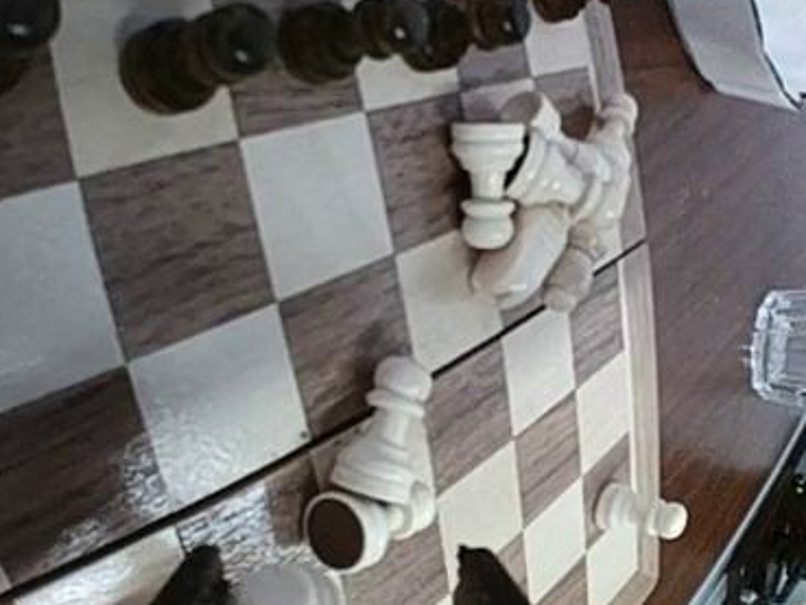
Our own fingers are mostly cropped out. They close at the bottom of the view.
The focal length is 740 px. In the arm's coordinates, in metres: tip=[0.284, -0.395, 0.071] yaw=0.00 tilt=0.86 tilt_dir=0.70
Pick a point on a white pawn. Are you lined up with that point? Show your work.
White pawn: at (619, 507)
Spot straight below the gripper: (211, 516)
Gap right in the picture ≈ 0.139 m
Gap up in the picture ≈ -0.033 m
Picture right, in the arm's axes = (cos(yaw), sin(yaw)) = (cos(0.00), sin(0.00)) = (1.000, 0.000)
Picture up, in the arm's axes = (-sin(yaw), cos(yaw)) = (0.000, 1.000)
Move = gap right × picture right + gap up × picture up = 0.139 × (1.000, 0.000) + (-0.033) × (0.000, 1.000) = (0.139, -0.033) m
Target = tip + move = (0.284, -0.395) + (0.139, -0.033) = (0.423, -0.428) m
Length of the move = √(0.139² + (-0.033)²) = 0.143 m
Lined up (within 0.02 m)? 0.143 ≥ 0.02, so no
